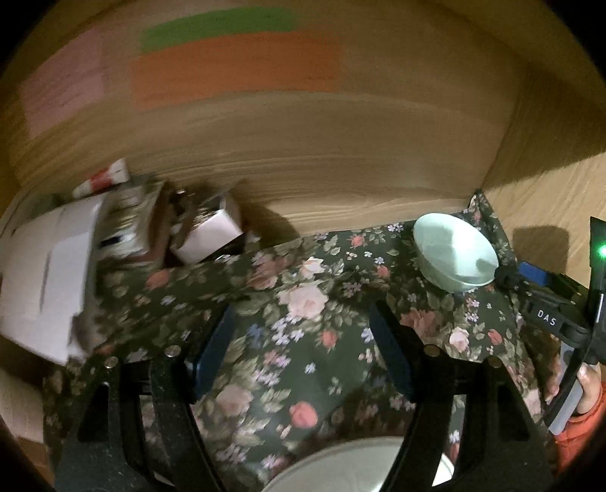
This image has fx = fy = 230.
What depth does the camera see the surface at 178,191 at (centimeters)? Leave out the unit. 24.3
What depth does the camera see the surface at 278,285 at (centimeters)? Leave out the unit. 27.7
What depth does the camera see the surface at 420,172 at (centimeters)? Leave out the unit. 30.1
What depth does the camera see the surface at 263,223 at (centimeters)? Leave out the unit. 31.4
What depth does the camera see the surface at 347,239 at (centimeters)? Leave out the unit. 33.9
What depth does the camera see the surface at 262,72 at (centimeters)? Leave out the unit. 17.1
